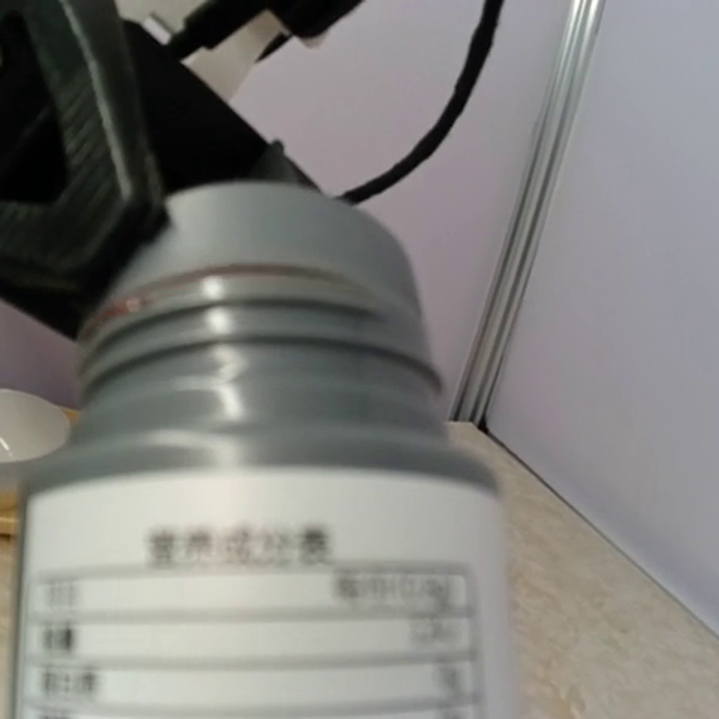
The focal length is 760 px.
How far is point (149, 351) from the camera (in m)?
0.066
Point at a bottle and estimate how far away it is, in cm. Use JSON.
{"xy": [262, 535], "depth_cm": 5.4}
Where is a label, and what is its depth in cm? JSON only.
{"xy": [235, 592], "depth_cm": 5.2}
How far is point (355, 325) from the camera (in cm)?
6.7
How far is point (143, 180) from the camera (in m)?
0.096
